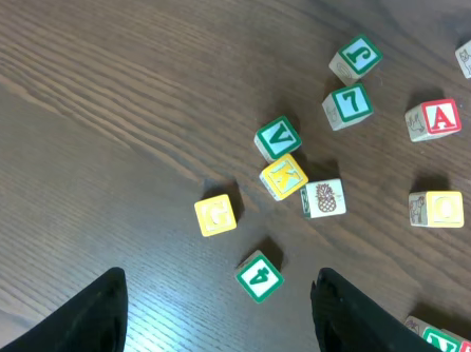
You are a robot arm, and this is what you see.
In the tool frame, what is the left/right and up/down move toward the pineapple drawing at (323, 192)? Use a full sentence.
Aligning the claw with the pineapple drawing at (323, 192) in gripper coordinates takes 91 mm to the right and 75 mm down.
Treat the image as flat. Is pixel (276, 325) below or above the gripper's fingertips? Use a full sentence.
Pixel (276, 325) appears below the gripper's fingertips in the image.
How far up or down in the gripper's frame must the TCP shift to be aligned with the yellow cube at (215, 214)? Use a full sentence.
The gripper's vertical error to the yellow cube at (215, 214), expressed in its own frame, is 93 mm down.
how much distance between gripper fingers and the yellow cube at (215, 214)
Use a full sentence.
From the end effector fingertips to the yellow cube at (215, 214) it is 197 mm.
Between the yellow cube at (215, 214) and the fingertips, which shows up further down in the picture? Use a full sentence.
In the picture, the fingertips appear further down.
